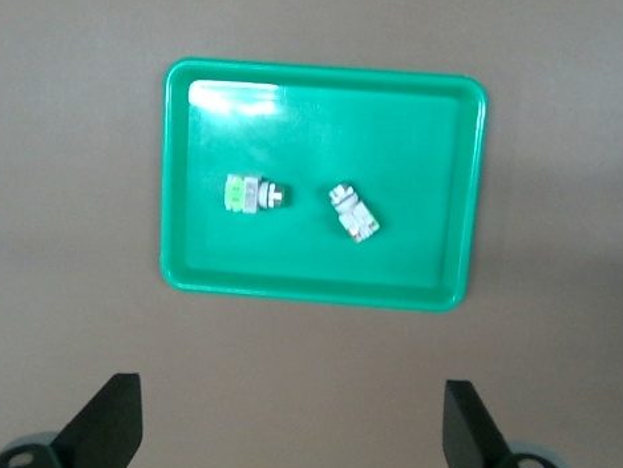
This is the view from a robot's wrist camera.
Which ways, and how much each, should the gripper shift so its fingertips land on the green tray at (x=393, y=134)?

8.4 centimeters right; 11.3 centimeters up; 40.9 centimeters forward

